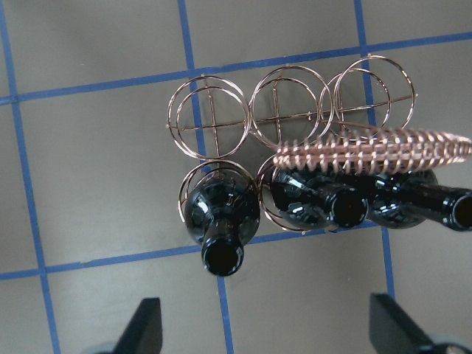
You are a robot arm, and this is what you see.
Does the coiled handle at (369, 153) lie closer than 2.3 inches to the tips of the claw? -> no
